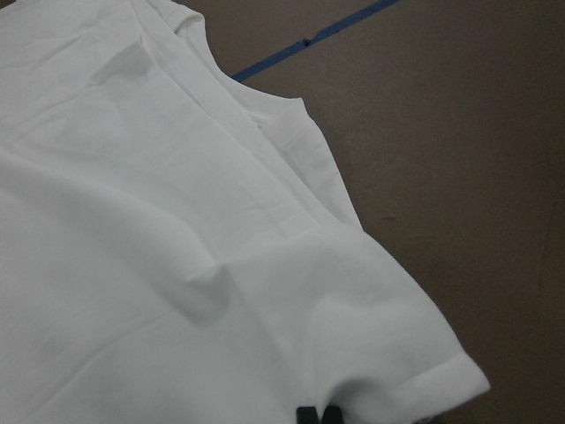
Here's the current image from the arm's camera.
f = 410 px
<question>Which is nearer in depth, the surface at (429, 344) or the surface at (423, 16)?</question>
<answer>The surface at (429, 344).</answer>
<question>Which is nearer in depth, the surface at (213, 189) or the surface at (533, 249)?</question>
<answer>The surface at (533, 249).</answer>
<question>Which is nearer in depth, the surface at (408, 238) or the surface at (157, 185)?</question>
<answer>The surface at (408, 238).</answer>
